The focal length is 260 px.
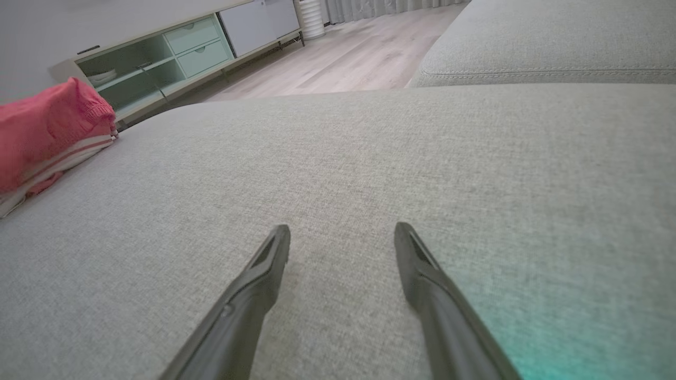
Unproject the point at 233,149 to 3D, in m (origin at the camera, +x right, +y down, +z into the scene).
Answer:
(-0.084, -0.050, 0.208)

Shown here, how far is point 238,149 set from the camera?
20.4cm

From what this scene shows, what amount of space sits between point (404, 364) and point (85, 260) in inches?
7.38

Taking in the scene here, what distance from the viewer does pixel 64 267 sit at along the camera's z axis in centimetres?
15.1

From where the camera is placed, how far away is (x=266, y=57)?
263.1 centimetres

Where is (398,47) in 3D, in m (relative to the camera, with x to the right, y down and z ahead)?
(0.423, -1.154, 1.807)

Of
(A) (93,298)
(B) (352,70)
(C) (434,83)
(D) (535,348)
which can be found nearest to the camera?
(D) (535,348)

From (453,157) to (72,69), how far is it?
201.9cm

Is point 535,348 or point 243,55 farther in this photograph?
point 243,55

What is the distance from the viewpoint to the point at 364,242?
0.106 meters

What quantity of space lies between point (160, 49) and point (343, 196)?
219.0 centimetres

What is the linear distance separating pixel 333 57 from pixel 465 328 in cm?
232.3

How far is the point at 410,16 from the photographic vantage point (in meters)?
2.641

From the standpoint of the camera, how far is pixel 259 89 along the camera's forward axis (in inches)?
70.75

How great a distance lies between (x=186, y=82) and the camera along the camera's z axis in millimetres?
1773

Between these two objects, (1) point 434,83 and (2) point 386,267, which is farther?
(1) point 434,83

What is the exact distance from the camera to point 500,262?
86 mm

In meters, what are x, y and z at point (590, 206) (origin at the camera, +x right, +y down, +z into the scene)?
(0.094, -0.002, 0.094)

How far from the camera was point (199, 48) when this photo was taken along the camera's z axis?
178.8 centimetres

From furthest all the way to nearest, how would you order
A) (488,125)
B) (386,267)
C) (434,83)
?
(434,83) → (488,125) → (386,267)

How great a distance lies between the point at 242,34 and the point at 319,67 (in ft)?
2.433

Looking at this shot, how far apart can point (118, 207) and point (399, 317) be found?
21.1 cm

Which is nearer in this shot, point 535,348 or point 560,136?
point 535,348
